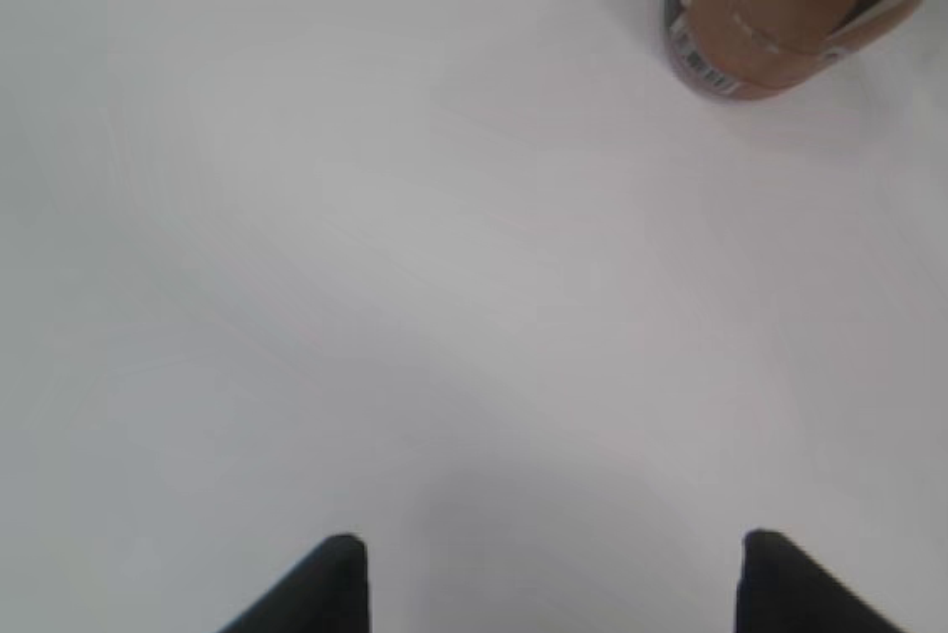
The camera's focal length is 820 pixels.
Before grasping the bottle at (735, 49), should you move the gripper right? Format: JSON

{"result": true}

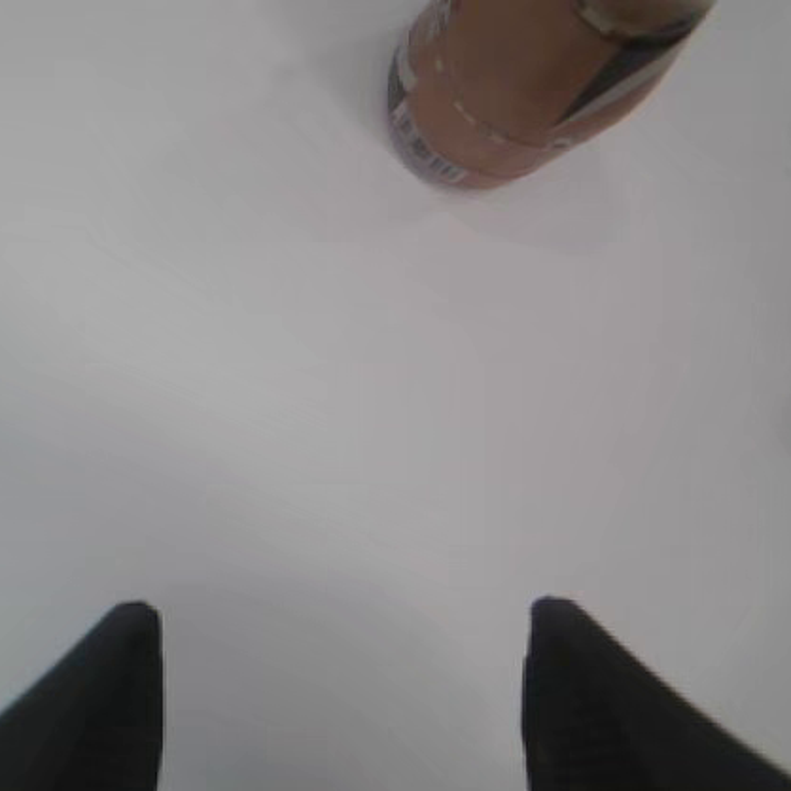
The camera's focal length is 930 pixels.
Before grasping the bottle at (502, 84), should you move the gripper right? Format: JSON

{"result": true}

